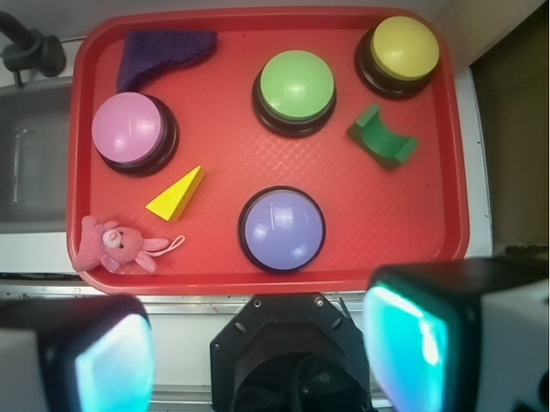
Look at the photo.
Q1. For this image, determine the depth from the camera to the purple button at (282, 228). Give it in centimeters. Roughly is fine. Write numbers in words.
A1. twenty-eight centimetres

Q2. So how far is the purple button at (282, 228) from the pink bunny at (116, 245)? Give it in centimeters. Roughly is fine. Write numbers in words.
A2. seventeen centimetres

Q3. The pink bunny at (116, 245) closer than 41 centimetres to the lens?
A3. yes

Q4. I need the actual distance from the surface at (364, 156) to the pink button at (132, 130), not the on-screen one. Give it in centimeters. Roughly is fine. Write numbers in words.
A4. twenty-six centimetres

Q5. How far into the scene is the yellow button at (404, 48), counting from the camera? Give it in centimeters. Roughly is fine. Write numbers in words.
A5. twenty-nine centimetres

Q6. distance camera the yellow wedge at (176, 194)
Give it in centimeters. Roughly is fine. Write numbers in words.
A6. twenty-nine centimetres

